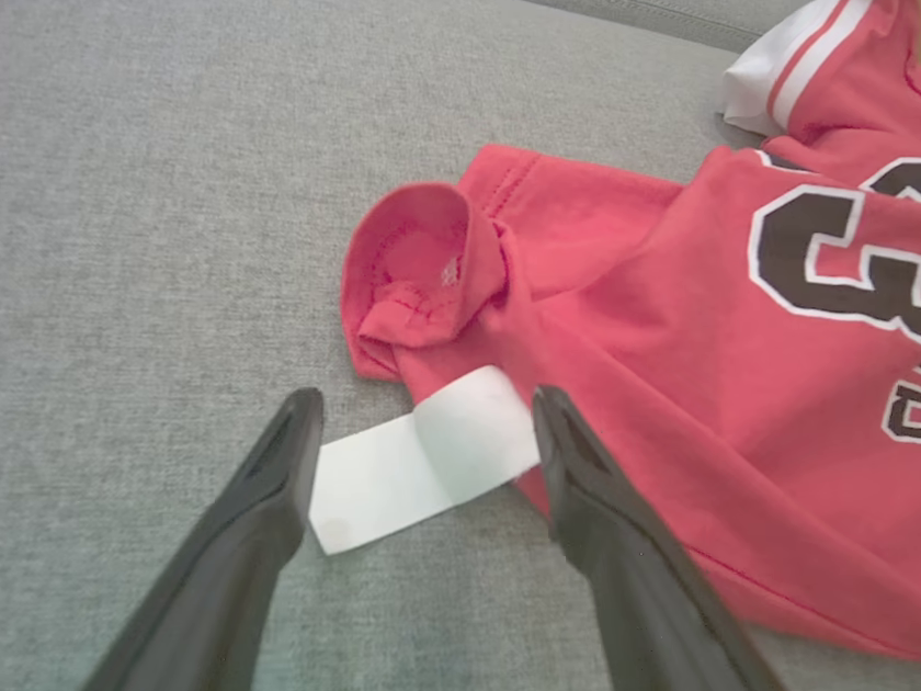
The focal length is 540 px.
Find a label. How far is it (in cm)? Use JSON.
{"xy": [413, 457], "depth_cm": 13.6}
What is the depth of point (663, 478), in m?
0.129
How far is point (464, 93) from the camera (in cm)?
22.0
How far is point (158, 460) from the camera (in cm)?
12.2
